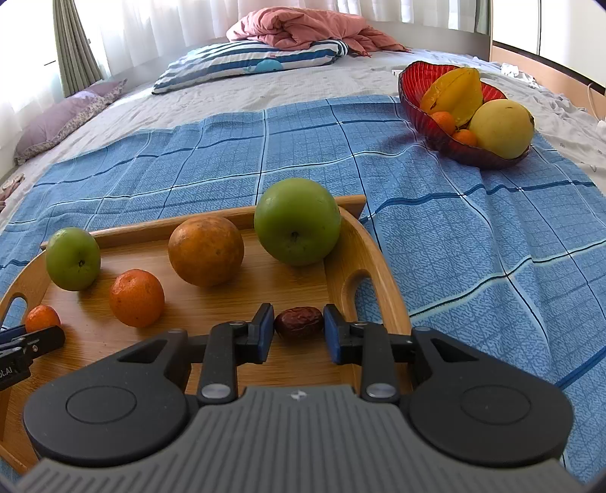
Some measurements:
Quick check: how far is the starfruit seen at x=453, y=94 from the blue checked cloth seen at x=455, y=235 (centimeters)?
Straight line: 22.5 cm.
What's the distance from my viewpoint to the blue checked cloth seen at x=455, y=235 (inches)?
8.2 in from the camera.
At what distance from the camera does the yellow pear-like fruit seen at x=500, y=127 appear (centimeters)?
The depth is 25.1 cm.
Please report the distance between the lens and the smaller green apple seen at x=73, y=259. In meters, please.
0.179 m from the camera.
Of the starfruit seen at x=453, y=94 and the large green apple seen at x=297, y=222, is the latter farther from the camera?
no
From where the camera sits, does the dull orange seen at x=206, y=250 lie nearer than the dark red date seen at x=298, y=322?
no
